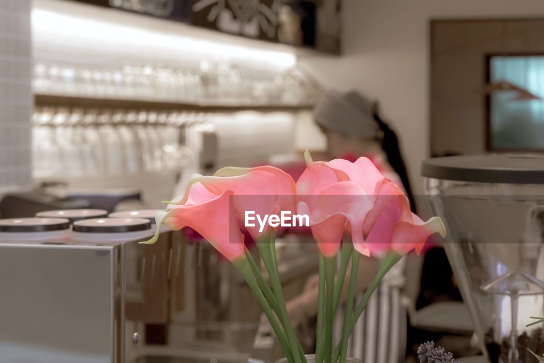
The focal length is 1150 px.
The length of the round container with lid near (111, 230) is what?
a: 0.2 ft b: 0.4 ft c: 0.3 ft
c
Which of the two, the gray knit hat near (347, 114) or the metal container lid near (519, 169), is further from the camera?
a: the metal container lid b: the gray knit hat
b
